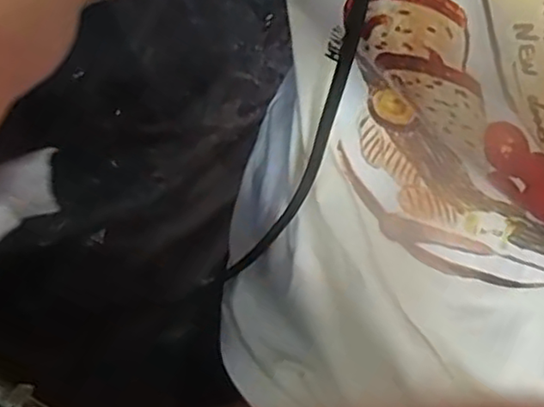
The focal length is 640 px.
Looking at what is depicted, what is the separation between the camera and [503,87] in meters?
0.20

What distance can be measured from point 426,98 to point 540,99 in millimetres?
44

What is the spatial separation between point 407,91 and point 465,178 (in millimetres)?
58

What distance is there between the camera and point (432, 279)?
0.927ft

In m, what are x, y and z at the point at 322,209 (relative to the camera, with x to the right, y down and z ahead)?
(0.024, 0.003, 0.298)

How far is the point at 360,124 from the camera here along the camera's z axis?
282 millimetres

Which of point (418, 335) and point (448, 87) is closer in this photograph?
point (448, 87)

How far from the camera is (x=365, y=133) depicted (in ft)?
0.93

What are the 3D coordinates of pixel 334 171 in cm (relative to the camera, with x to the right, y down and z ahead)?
(2.9, -1.4, 29.3)

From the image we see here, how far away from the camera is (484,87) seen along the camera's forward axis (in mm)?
201

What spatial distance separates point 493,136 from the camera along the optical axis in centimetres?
20.8

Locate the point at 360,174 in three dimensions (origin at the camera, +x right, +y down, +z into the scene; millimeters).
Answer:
(40, -13, 288)

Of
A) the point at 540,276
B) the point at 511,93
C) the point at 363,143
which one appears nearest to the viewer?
the point at 511,93

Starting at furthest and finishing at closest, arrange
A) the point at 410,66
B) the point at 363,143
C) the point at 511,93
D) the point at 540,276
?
1. the point at 363,143
2. the point at 540,276
3. the point at 410,66
4. the point at 511,93

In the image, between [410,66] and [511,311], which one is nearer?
[410,66]

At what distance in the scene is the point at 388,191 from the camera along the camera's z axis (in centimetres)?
28.4

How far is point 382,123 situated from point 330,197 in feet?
0.14

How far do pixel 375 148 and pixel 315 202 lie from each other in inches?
1.52

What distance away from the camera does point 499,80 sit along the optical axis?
7.69 inches

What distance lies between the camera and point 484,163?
8.53 inches

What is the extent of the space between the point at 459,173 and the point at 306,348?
0.381 feet

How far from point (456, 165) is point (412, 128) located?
0.079 ft
